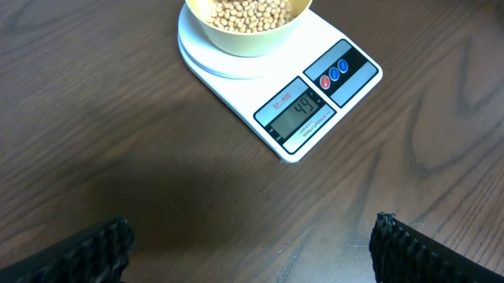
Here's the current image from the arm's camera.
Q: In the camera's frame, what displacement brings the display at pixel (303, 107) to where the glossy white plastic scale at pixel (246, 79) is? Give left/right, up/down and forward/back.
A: 6 centimetres to the left, 3 centimetres up and 1 centimetre forward
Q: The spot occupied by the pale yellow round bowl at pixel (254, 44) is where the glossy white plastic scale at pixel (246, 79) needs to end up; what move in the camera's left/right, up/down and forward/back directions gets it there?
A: 1 centimetre to the right, 2 centimetres up and 4 centimetres back
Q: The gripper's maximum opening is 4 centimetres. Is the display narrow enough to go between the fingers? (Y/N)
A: Y
